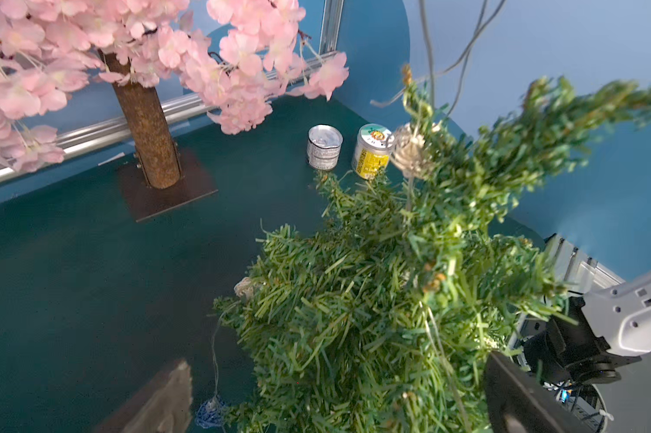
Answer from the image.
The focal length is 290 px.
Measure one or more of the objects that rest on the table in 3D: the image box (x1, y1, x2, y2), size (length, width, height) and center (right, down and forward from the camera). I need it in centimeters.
- silver tin can: [307, 125, 343, 170], [7.0, 5.7, 5.8], [-0.4, -14.1, 62.8] cm

